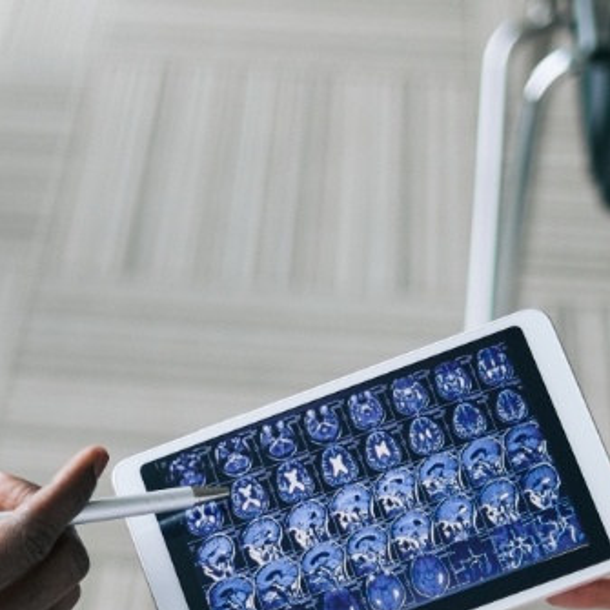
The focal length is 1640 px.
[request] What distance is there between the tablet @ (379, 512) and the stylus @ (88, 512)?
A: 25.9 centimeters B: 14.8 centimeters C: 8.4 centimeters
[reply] B
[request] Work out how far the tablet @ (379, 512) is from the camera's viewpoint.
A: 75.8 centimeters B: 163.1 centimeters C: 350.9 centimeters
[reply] A
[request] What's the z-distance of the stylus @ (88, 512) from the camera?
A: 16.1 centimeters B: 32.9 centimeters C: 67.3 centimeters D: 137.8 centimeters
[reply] C
